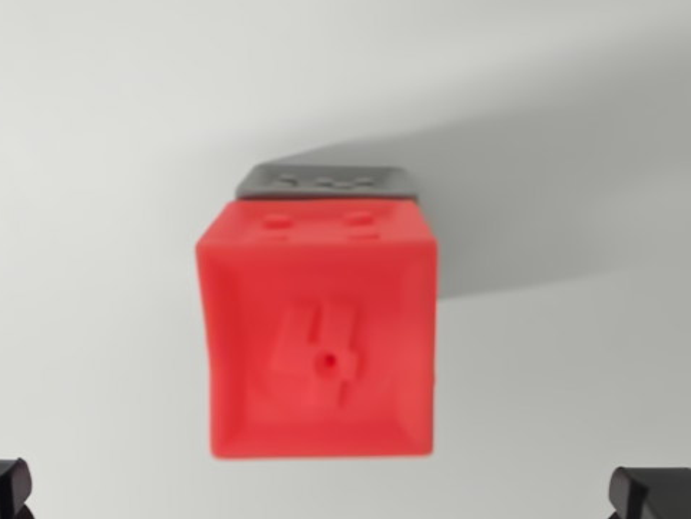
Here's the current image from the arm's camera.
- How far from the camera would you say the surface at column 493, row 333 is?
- 10.9 inches
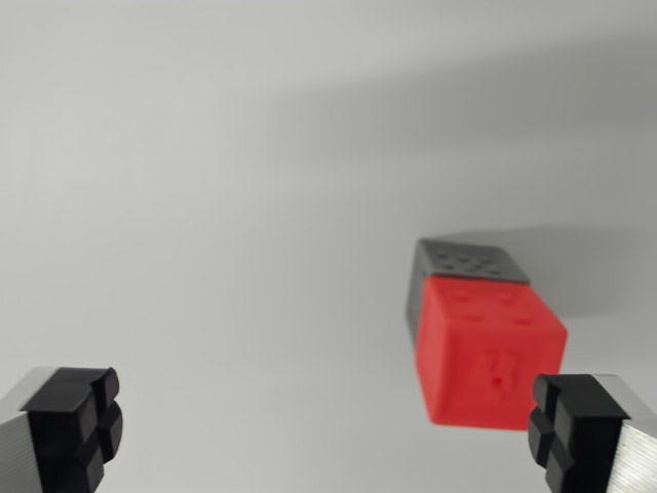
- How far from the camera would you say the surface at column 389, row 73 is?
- 11.6 inches
